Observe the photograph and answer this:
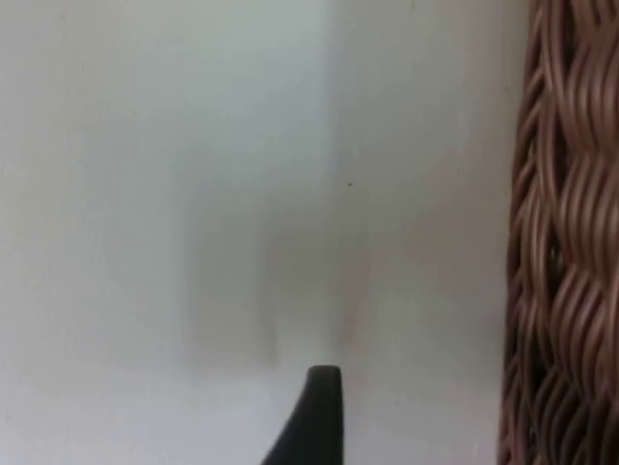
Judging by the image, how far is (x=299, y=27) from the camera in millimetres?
130

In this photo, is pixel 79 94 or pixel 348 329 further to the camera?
pixel 348 329

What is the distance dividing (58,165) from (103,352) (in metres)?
0.041

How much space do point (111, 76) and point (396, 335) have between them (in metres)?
0.088

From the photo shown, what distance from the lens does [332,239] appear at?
140 mm

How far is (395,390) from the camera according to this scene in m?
0.152

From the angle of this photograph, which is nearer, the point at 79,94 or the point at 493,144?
the point at 79,94

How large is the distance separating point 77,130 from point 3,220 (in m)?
0.023

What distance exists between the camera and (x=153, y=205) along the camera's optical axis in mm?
128

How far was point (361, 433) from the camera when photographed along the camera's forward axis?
0.151 meters

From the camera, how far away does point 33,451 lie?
13.0cm

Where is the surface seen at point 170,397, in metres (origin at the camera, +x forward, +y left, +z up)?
(0.136, 0.032, -0.037)

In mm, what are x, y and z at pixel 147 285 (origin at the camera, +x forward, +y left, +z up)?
(130, 35, -12)

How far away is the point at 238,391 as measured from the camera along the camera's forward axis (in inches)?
5.52

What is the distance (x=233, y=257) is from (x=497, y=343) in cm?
7.3

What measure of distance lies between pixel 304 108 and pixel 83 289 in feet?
0.202

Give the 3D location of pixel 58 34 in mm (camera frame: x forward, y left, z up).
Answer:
(118, 49, 38)

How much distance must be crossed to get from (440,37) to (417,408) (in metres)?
0.092

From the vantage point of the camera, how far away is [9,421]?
128mm

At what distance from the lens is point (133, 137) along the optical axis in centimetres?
12.4
